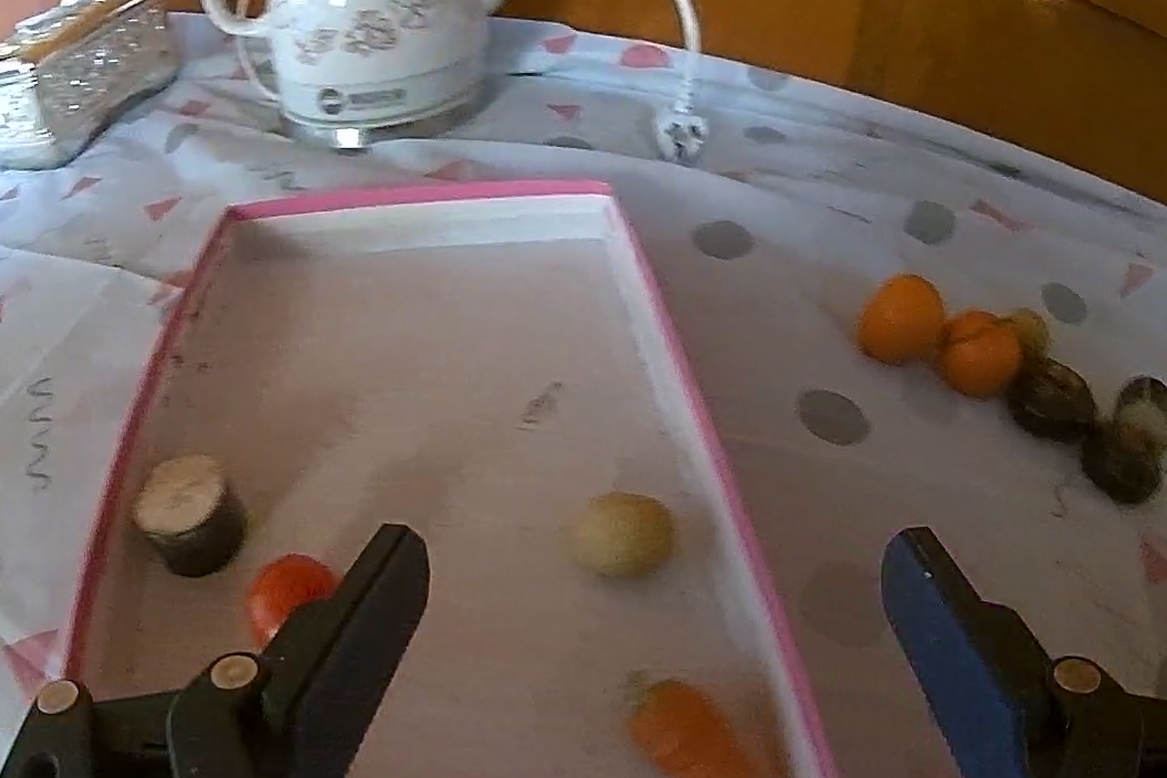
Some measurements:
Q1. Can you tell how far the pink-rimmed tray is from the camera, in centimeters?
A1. 18.6

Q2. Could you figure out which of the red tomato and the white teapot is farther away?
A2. white teapot

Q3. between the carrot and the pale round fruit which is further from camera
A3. pale round fruit

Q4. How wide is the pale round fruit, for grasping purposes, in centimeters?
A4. 3.0

